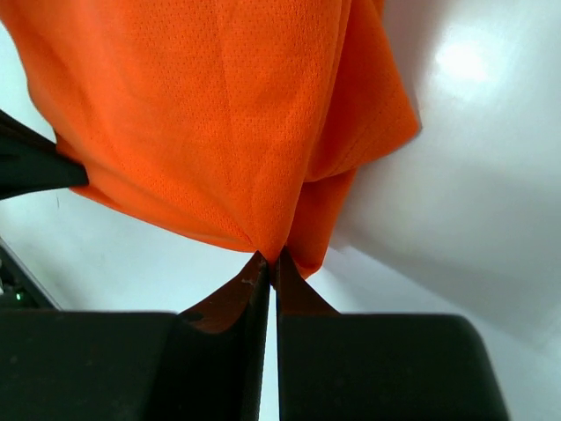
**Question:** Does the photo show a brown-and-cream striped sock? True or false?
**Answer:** false

**Question:** depth of the spot at pixel (x=321, y=86)
Give it in cm.
**Answer:** About 10.4 centimetres from the camera.

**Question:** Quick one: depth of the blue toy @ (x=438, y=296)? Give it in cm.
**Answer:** I can't answer that: there isn't a blue toy in the photo.

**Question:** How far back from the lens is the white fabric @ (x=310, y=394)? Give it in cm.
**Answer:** I can't tell, because I don't see any white fabric.

**Question:** Point to the orange fabric, then give the depth in cm.
**Answer:** (x=219, y=114), 12.3 centimetres

